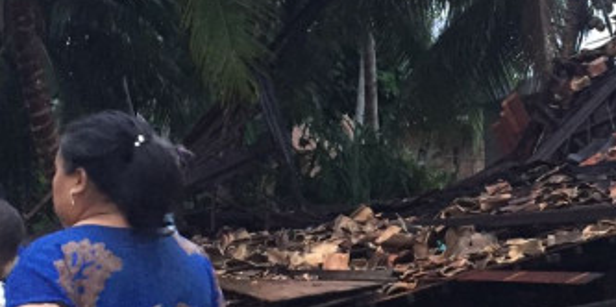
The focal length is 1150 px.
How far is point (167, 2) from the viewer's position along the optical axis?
1589 cm

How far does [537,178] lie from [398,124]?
4.08m

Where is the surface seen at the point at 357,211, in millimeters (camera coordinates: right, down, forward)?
(452, 522, 10386)

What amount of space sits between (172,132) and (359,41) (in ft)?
9.69

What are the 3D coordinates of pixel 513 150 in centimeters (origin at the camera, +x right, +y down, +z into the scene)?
(227, -3, 1265)

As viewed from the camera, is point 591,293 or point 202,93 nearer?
point 591,293

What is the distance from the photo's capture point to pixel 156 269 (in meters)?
2.63

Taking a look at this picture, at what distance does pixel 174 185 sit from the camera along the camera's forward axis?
262 cm

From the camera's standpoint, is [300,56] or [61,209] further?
[300,56]

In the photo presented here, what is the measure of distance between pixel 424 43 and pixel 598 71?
10.8ft

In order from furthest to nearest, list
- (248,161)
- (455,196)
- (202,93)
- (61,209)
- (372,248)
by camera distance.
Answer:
(202,93)
(248,161)
(455,196)
(372,248)
(61,209)

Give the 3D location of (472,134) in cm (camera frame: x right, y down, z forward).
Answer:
(218, -26, 1515)

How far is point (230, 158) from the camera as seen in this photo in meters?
12.4

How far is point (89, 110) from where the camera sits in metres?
13.3

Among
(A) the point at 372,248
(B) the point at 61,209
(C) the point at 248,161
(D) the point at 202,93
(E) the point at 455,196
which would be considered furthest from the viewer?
(D) the point at 202,93

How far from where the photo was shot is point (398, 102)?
46.5ft

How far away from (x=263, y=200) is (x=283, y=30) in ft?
8.23

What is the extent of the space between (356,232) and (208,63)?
183 cm

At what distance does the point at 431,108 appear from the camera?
45.5 feet

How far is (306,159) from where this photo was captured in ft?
46.7

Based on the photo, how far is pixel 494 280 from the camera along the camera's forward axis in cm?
798

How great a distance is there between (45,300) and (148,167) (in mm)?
355

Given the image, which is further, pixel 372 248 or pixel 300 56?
pixel 300 56
